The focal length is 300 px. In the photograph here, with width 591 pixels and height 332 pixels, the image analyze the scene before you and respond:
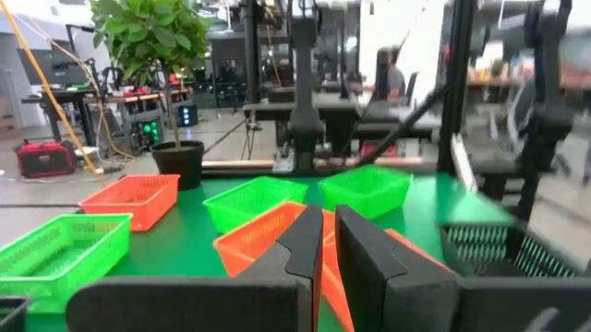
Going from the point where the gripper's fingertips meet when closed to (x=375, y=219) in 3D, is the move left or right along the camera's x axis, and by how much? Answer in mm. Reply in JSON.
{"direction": "right", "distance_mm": 130}

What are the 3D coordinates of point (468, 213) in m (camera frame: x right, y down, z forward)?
(0.319, 0.084, 0.556)

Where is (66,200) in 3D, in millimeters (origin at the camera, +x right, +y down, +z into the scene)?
(-2024, 279, 2590)

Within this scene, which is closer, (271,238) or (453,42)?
(271,238)

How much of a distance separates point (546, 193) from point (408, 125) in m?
2.621

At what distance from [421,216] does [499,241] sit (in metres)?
0.155

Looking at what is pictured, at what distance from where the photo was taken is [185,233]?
0.511 metres

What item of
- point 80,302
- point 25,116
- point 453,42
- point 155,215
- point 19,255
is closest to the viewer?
point 80,302

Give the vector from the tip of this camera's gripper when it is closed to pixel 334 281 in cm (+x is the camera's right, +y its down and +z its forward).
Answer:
(2.7, 9.6, 19.3)

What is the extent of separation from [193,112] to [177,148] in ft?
12.610

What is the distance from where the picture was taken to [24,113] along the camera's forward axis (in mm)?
4539

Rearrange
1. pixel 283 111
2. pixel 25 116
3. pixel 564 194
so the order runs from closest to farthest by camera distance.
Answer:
pixel 283 111 → pixel 564 194 → pixel 25 116

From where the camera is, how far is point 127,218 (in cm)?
44.8

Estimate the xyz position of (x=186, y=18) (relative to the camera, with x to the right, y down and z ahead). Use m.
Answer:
(-0.226, -0.305, 0.603)

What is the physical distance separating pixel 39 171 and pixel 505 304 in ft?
14.361

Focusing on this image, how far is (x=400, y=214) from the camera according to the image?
22.15 inches

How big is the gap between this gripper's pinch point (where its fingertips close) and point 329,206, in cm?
48.9

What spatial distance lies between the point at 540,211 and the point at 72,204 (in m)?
3.801

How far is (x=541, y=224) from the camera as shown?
209.2cm

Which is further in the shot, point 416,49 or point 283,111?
point 416,49

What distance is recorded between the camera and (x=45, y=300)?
32.2 cm

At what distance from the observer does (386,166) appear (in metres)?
0.832

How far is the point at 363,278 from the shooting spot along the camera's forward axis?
0.071 meters

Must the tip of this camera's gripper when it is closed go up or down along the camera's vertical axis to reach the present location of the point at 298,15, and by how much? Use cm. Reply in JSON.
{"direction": "up", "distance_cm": 38.0}

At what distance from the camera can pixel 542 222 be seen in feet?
6.957

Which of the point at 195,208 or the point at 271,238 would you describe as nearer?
the point at 271,238

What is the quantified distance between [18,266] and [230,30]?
4448 mm
